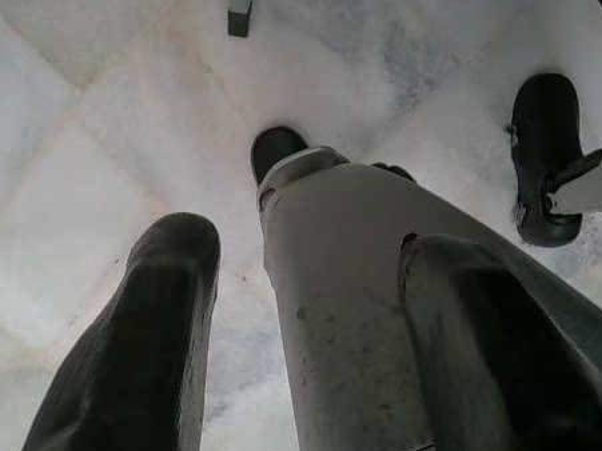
[INFO] the point at (366, 12) camera distance (millimeters): 597
[INFO] the point at (10, 155) observed depth (millimeters): 607
[INFO] range the point at (483, 376) to the point at (366, 12) (millimeters): 589
[INFO] the point at (438, 242) camera depth (millimeters): 94
[INFO] distance the point at (10, 155) to the point at (586, 80) (millimeters): 675
[INFO] dist the point at (438, 242) to the point at (228, 152) (millimeters): 547
[INFO] viewer distance to the point at (228, 152) (millimeters): 623
[INFO] range to the point at (586, 80) (millimeters): 636
